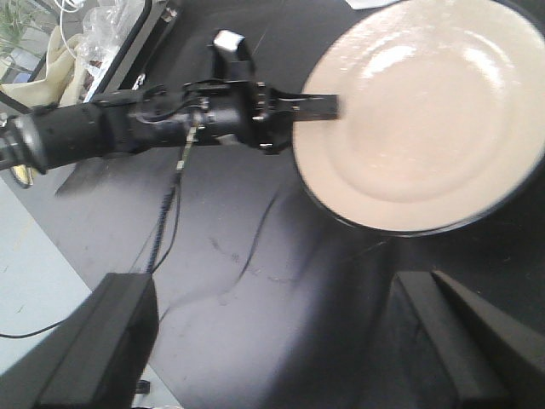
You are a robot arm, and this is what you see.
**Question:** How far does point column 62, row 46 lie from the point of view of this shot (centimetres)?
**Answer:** 101.4

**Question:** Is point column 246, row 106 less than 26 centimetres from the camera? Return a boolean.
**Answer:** false

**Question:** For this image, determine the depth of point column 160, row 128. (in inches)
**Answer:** 15.6

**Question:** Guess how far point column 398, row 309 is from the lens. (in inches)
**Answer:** 4.3

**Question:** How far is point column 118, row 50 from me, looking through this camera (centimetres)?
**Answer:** 87.0

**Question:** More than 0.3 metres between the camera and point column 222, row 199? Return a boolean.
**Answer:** true

